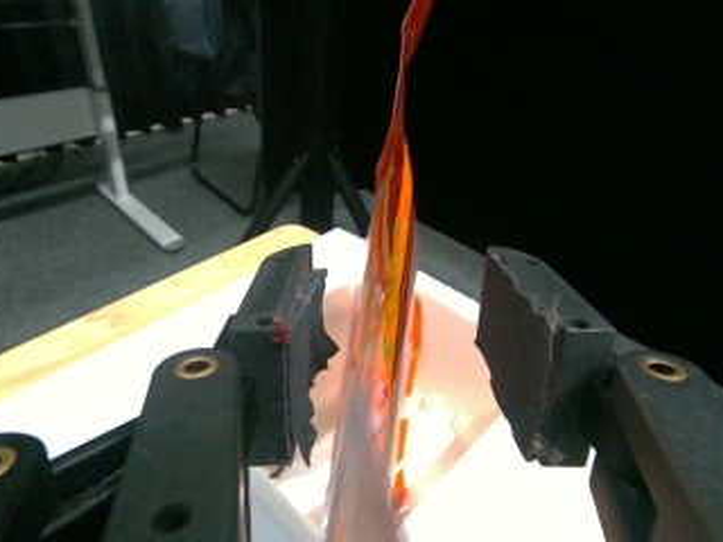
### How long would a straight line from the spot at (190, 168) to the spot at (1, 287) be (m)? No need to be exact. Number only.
0.9

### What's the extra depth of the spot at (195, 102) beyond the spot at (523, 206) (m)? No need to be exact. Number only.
1.0

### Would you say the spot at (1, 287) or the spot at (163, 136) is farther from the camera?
spot at (163, 136)

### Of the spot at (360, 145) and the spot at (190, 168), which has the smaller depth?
spot at (360, 145)

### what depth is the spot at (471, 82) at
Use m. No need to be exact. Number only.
1.2

